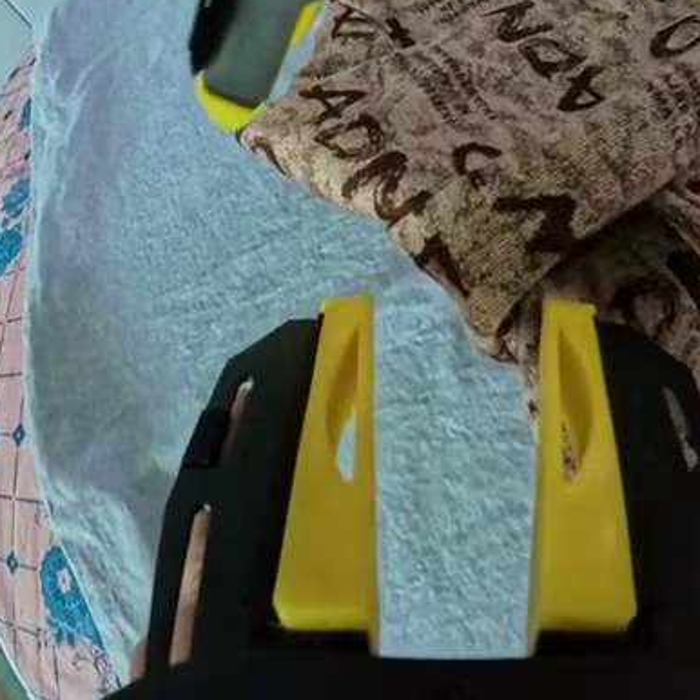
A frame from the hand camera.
Operator: Along the viewing direction, how far away is the spot at pixel 492,49 in cm? Roughly is fine. Number only.
Robot: 32
Operator: camera distance: the spot at pixel 167,439 less than the spot at pixel 479,376? Answer yes or no.
Robot: No
Operator: Tell which is farther away: the spot at pixel 399,474 or the spot at pixel 46,583.
Robot: spot at pixel 46,583
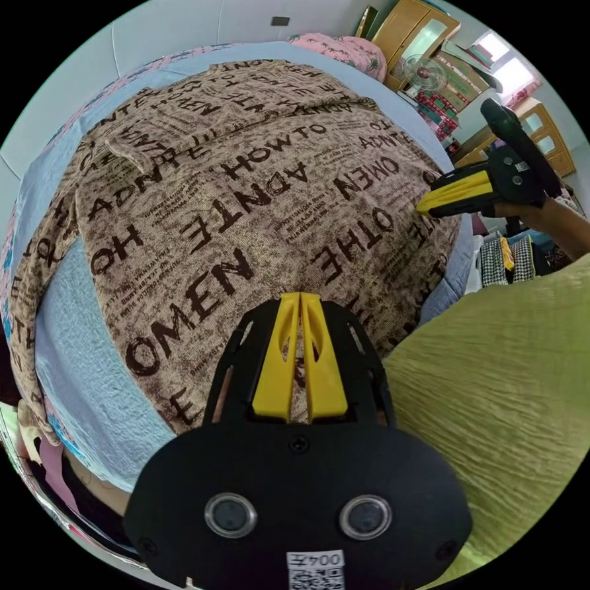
Operator: Along the viewing direction, how far away is the spot at pixel 155,364 in cm? Roughly is fine. Number only.
Robot: 19
Operator: camera distance: the spot at pixel 153,217 less than the spot at pixel 401,270? Answer yes or no.
Robot: Yes
Operator: Tell which is farther away: the spot at pixel 352,270 or the spot at pixel 181,329.
Robot: spot at pixel 352,270
